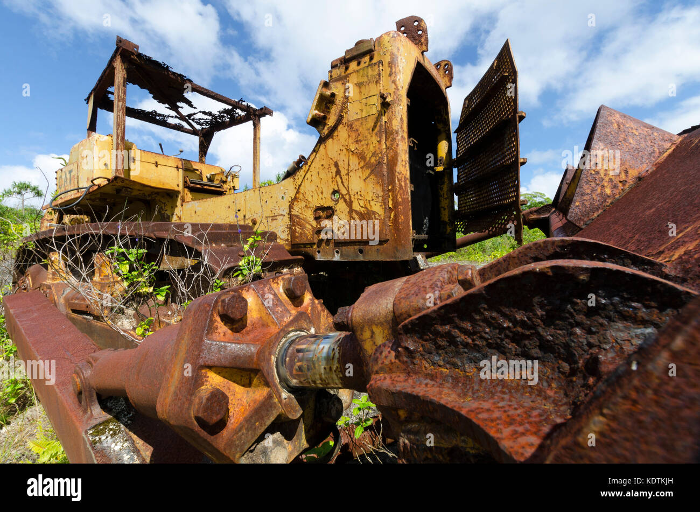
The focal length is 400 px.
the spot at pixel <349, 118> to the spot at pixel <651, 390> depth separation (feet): 4.6
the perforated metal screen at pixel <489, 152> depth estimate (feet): 6.7
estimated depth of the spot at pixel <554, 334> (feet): 1.6
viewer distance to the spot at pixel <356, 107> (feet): 5.8
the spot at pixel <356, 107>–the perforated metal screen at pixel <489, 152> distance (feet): 2.4
